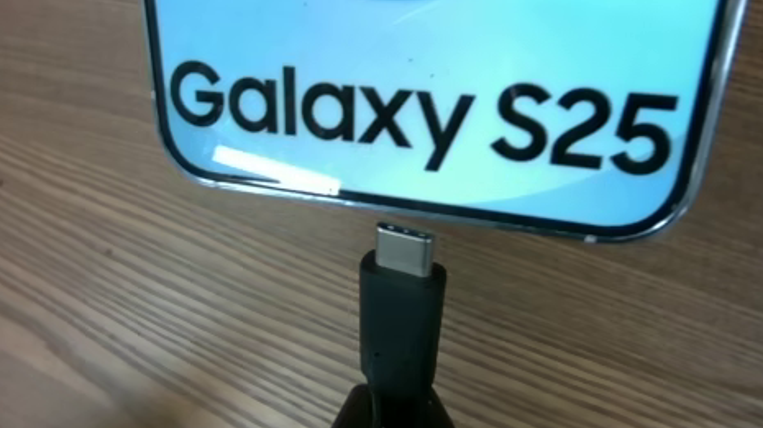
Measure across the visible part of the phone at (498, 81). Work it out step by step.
True span ≈ 7.0 cm
Edges: (153, 81), (726, 81)
Span in the image = 726 − 153 = 573 px
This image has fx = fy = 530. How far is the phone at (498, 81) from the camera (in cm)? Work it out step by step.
Distance = focal length × true span ÷ span in the image = 530 × 7.0 ÷ 573 = 6.5 cm
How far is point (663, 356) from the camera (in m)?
0.23
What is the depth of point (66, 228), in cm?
33.9
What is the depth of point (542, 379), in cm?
25.0
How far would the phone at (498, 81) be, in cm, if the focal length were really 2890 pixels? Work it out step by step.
Distance = focal length × true span ÷ span in the image = 2890 × 7.0 ÷ 573 = 35.3 cm
